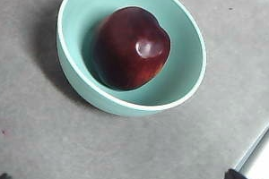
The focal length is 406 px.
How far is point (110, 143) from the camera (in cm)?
32.2
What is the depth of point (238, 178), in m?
0.113
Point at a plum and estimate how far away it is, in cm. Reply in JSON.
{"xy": [132, 48], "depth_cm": 30.7}
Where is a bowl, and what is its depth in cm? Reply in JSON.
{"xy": [87, 19], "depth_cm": 35.1}
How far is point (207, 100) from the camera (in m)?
0.377
